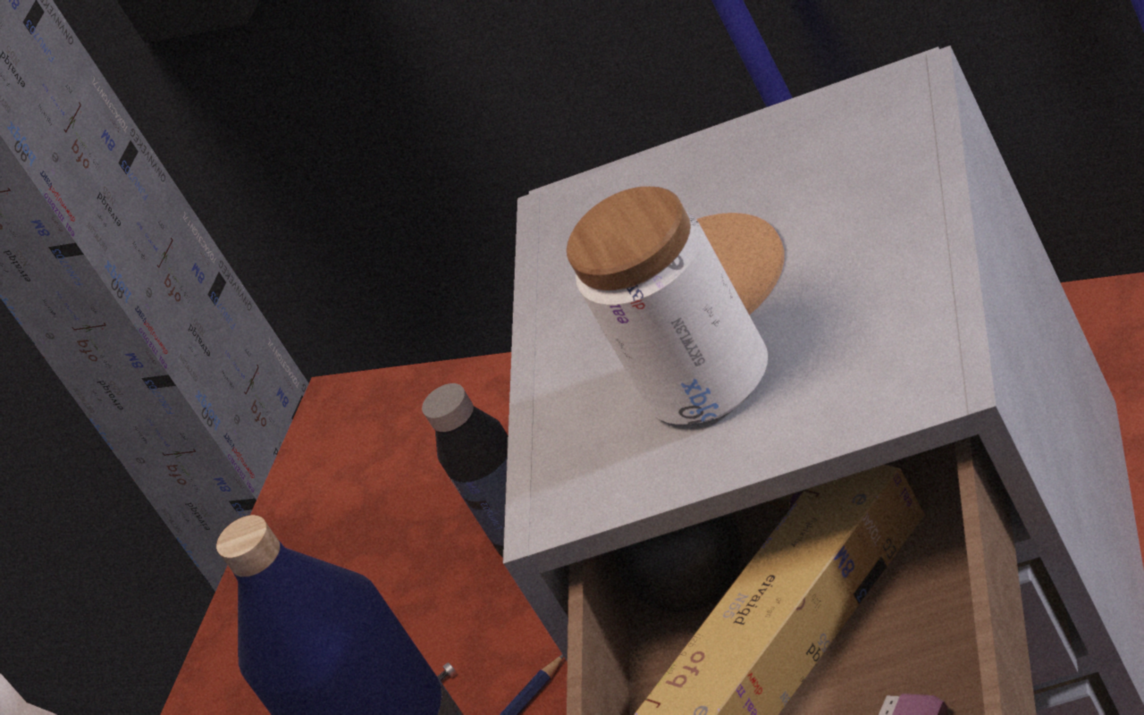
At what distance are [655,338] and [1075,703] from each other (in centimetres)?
30.5

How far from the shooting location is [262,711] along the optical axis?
2178 millimetres

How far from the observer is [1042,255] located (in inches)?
76.76

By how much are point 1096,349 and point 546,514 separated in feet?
1.642

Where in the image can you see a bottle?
(472, 456)

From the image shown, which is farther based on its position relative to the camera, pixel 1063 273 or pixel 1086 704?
pixel 1063 273

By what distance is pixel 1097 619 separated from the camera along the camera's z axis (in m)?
1.736

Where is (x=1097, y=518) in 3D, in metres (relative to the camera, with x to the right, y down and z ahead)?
(0.288, 0.088, 1.828)

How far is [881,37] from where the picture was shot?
3582 millimetres

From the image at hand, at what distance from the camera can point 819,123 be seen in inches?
73.68

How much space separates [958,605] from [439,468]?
66.6 cm

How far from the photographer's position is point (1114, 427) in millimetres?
2006

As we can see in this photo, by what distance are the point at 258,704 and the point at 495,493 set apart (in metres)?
0.215

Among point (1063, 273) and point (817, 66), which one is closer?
point (1063, 273)

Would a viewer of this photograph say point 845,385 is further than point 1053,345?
No

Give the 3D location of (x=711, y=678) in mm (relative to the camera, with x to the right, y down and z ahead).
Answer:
(70, 160, 1665)

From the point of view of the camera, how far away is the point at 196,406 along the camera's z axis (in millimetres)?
3172

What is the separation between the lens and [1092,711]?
176.5 cm
